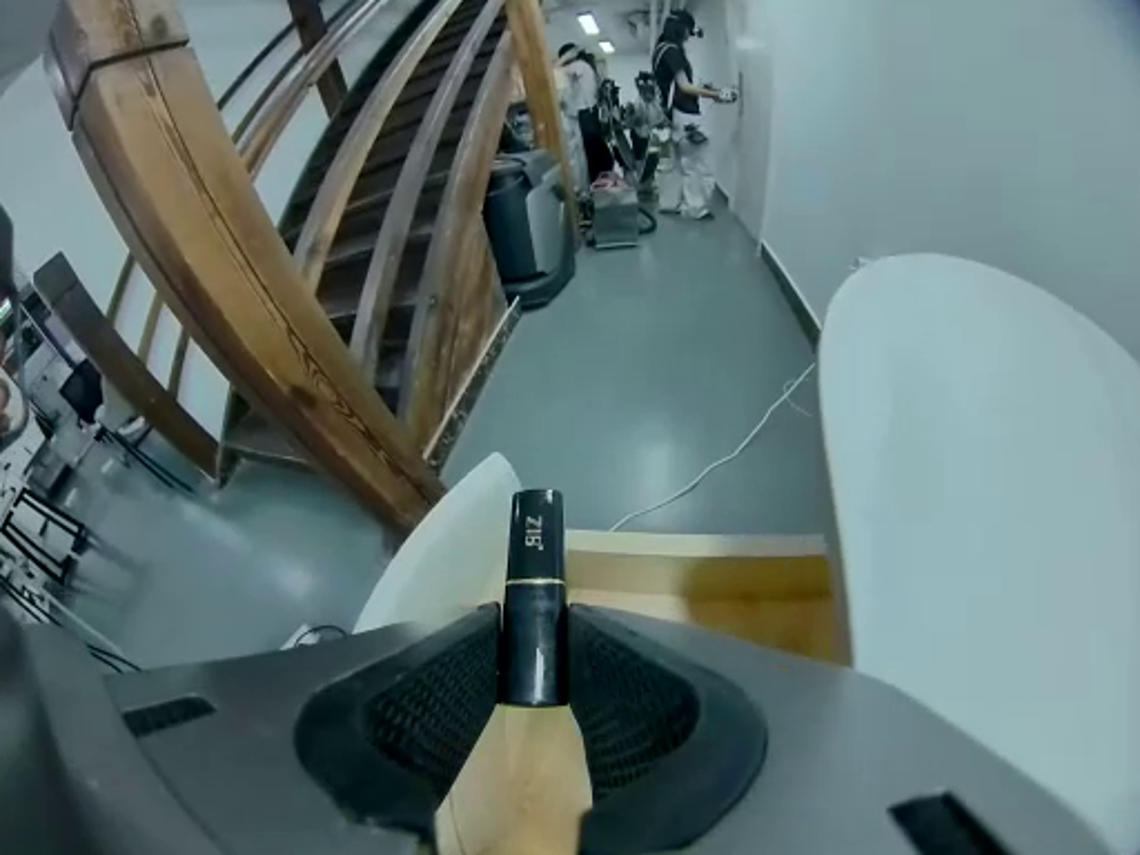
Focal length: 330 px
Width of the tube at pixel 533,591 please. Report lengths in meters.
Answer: It's about 0.021 m across.
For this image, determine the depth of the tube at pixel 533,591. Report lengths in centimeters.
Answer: Around 10.9 cm.
